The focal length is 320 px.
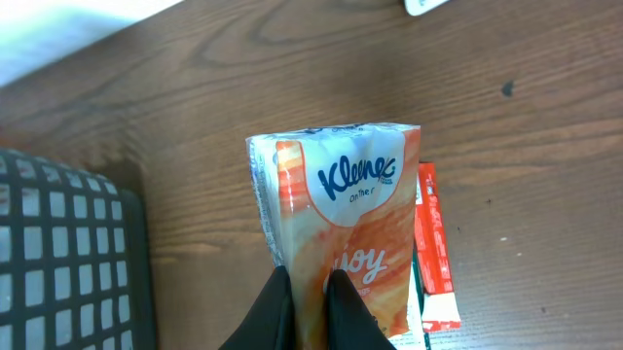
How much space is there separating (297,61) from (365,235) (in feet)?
1.057

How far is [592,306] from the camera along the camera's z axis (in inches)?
10.25

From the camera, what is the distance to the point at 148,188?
0.409 m

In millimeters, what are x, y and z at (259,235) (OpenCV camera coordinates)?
(-61, 68, 355)

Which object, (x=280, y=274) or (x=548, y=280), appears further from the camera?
(x=548, y=280)

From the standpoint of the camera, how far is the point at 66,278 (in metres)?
0.275

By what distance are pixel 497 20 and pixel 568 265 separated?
241 millimetres

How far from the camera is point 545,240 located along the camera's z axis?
0.907 feet

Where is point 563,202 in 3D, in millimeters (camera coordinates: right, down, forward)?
(220, 24, 277)

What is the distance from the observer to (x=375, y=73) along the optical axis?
1.131 feet

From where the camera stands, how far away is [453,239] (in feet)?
0.977

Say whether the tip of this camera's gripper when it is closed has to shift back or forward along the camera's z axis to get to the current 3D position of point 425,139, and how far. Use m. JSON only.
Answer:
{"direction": "forward", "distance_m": 0.224}

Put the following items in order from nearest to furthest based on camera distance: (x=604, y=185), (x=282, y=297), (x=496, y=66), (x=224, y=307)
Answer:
1. (x=282, y=297)
2. (x=604, y=185)
3. (x=496, y=66)
4. (x=224, y=307)

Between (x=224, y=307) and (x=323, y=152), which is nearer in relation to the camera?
(x=323, y=152)

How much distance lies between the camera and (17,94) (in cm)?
51.7

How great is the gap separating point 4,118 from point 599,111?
0.802 meters

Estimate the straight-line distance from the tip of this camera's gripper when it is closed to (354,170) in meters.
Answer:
0.039

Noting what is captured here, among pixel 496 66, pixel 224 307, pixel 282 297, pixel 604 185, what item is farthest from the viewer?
pixel 224 307

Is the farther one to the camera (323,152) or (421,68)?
(421,68)

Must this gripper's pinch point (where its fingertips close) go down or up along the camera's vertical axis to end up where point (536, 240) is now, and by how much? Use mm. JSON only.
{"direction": "down", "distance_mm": 24}

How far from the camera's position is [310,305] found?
8.0 cm

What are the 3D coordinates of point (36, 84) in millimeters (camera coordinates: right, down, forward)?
(-449, -148, 506)

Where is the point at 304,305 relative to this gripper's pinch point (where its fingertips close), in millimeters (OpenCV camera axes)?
(-2, -1, -15)

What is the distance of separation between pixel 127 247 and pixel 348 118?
11.26 inches

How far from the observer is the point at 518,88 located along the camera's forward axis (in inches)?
11.86

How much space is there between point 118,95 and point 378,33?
369 mm

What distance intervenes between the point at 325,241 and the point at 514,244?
27.3 centimetres
